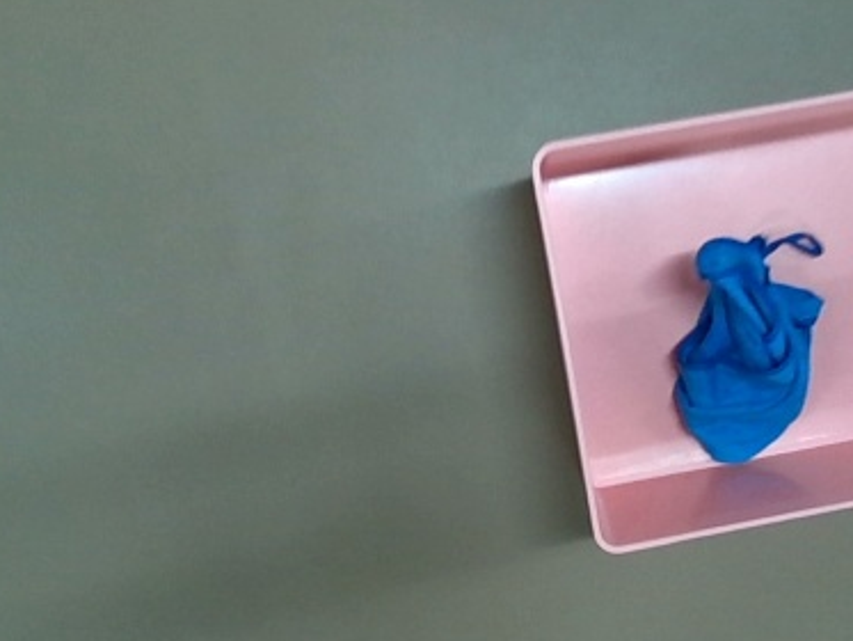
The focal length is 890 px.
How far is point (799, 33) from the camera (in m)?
0.57
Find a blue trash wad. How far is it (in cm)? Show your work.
Pixel: (744, 362)
Edge pixels: (726, 464), (764, 235)
Size in the image = √((764 - 726)² + (464 - 235)²) = 232 px
Physical size ≈ 15.4 cm
Distance = focal length · physical size / size in the image = 890 · 15.4 / 232 = 59.1 cm
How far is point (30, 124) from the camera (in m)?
0.56
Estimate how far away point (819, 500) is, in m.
0.54
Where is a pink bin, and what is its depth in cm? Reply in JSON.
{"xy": [824, 500], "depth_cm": 53.9}
